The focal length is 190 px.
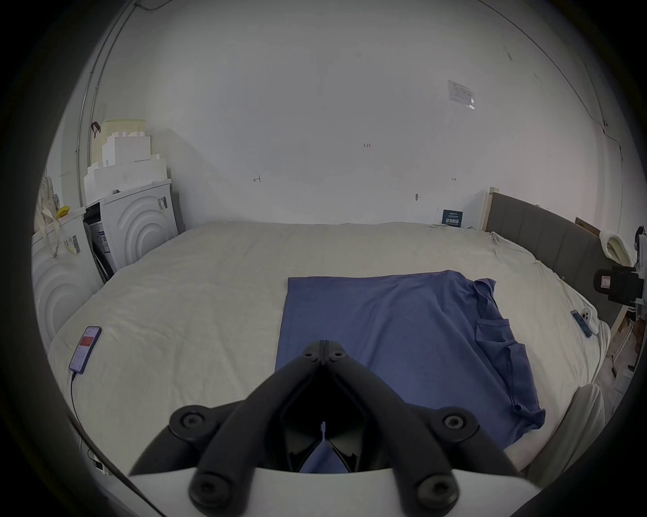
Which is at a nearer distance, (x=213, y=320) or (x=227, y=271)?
(x=213, y=320)

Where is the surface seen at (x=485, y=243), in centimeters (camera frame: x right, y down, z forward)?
(89.4, -8.9, 81.1)

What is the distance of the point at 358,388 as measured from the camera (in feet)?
0.210

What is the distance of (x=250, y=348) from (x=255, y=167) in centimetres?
103.2

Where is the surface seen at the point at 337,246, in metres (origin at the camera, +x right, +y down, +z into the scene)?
(0.054, -0.051, 0.766)

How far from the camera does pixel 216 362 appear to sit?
282 millimetres

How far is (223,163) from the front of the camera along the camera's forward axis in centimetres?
98.8

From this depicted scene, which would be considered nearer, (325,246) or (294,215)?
(325,246)

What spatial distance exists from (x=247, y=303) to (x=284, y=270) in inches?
7.09

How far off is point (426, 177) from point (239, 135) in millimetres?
1178

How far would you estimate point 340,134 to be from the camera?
92.9cm

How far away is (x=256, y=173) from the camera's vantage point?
1.027 metres

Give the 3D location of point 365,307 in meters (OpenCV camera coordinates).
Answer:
(0.095, 0.112, 0.428)

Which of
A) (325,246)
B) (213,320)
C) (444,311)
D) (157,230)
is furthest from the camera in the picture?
(157,230)

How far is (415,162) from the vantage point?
983mm

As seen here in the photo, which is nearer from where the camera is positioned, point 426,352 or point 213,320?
point 426,352

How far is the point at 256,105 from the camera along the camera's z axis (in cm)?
83.7

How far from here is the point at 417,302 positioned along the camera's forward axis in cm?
44.0

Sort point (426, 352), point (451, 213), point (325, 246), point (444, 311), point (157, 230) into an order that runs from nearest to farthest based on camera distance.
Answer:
point (426, 352) → point (444, 311) → point (325, 246) → point (157, 230) → point (451, 213)

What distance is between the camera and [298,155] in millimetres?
985

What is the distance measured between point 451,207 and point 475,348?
3.655 ft

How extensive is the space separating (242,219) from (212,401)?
111.4 cm

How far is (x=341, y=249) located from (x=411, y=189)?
70.2cm
